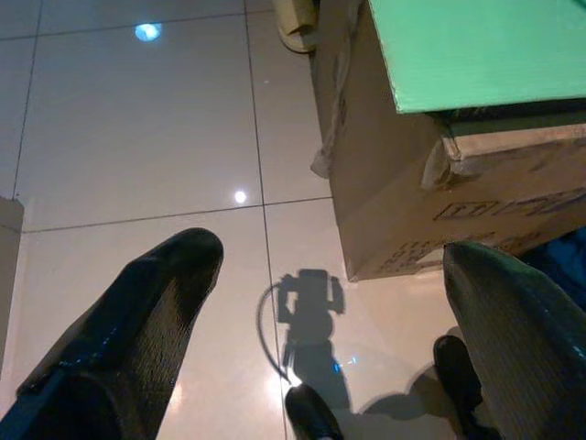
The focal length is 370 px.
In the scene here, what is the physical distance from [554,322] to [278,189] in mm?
755

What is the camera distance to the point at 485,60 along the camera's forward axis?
228 mm

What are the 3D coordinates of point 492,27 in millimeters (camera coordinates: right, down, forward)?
(125, -124, 237)

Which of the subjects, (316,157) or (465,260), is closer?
(465,260)

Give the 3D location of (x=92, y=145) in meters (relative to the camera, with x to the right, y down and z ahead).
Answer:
(-0.460, -0.172, 0.841)

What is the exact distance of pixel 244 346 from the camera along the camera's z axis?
708mm

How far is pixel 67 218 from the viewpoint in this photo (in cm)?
78.5

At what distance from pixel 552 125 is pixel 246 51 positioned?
80.7 centimetres

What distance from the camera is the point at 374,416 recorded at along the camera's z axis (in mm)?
675

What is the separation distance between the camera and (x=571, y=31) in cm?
23.7

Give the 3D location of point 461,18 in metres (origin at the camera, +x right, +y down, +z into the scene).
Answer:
(0.106, -0.130, 0.238)

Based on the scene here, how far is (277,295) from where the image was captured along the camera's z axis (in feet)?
2.43

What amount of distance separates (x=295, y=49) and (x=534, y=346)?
3.119 feet

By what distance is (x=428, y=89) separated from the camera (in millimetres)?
221

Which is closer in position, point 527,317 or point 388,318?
point 527,317

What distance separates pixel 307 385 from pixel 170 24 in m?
0.91

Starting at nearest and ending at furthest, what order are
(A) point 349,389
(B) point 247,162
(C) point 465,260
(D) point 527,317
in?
(D) point 527,317 → (C) point 465,260 → (A) point 349,389 → (B) point 247,162

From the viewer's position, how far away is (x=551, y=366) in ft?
0.20

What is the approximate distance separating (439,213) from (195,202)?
1.825 feet

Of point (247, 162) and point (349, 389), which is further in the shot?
point (247, 162)

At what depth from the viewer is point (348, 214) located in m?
0.67

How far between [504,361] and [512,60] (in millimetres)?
220

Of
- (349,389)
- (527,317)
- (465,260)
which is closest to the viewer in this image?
(527,317)
